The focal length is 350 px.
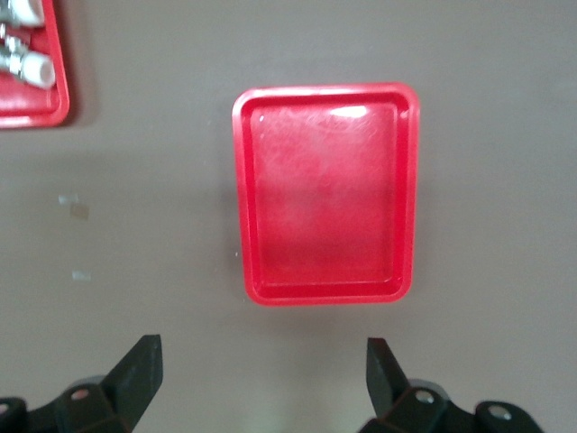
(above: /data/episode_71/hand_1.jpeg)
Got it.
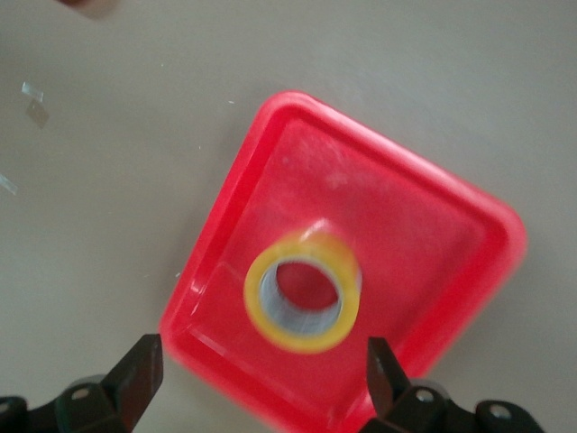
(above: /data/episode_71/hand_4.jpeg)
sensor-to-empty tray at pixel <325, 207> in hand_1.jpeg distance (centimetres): 55.0
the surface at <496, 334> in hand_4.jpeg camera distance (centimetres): 34.1
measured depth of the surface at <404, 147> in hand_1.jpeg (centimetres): 51.0
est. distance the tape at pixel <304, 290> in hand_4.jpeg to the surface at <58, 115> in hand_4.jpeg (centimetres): 36.2
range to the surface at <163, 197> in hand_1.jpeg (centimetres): 55.4
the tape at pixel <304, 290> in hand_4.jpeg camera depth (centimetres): 38.4
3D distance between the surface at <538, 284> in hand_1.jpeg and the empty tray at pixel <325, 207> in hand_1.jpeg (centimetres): 38.1
